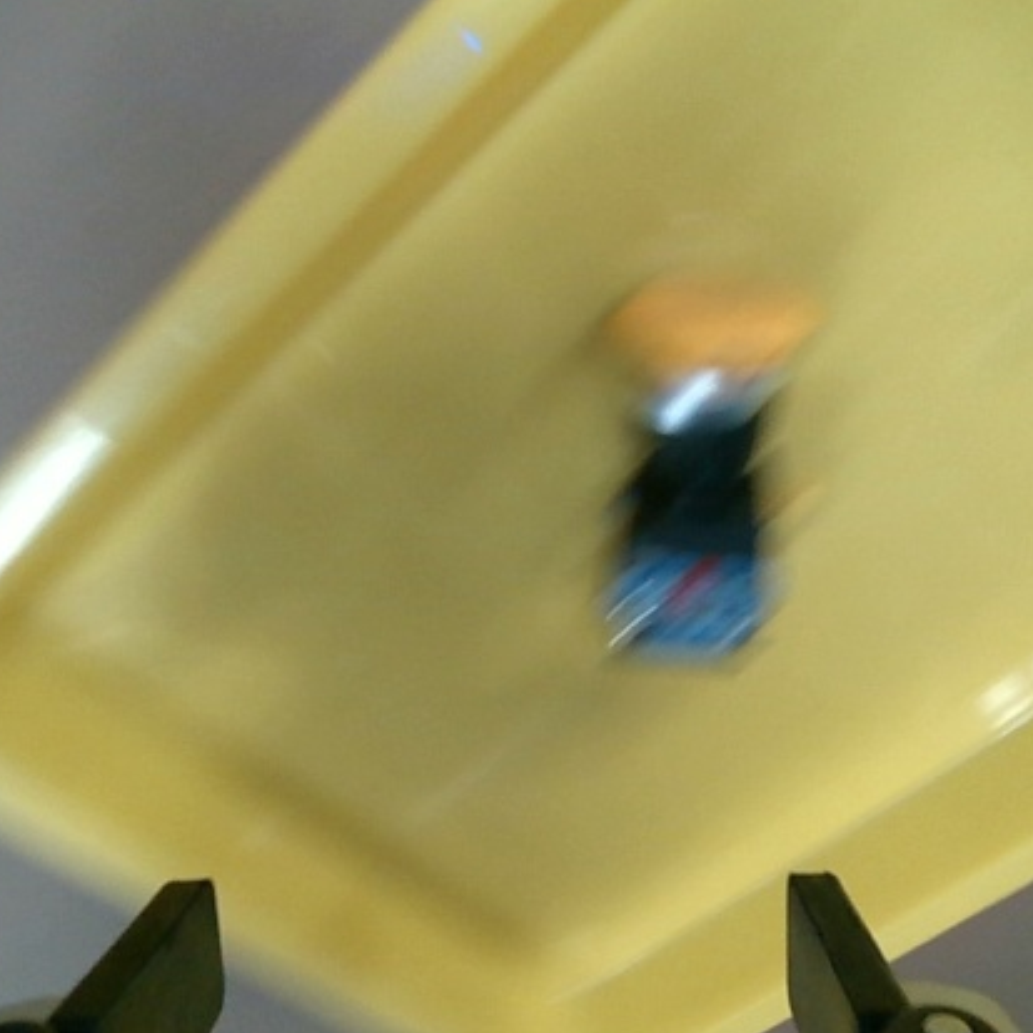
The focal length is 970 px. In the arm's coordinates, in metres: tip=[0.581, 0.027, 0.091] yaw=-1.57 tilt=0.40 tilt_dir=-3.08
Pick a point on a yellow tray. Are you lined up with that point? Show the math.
Yellow tray: at (258, 635)
Where the gripper would land: (509, 592)
Gap right in the image ≈ -0.065 m
Gap up in the image ≈ -0.010 m
Image right, in the arm's axes = (cos(yaw), sin(yaw)) = (cos(-1.57), sin(-1.57)) = (0.001, -1.000)
Image up, in the arm's axes = (-sin(yaw), cos(yaw)) = (1.000, 0.001)
Move = gap right · image right + gap up · image up = -0.065 · (0.001, -1.000) + (-0.010) · (1.000, 0.001) = (-0.010, 0.065) m
New position = tip + move = (0.581, 0.027) + (-0.010, 0.065) = (0.571, 0.092) m
Distance to move = √((-0.010)² + 0.065²) = 0.066 m
Lined up (within 0.02 m)? 0.066 ≥ 0.02, so no
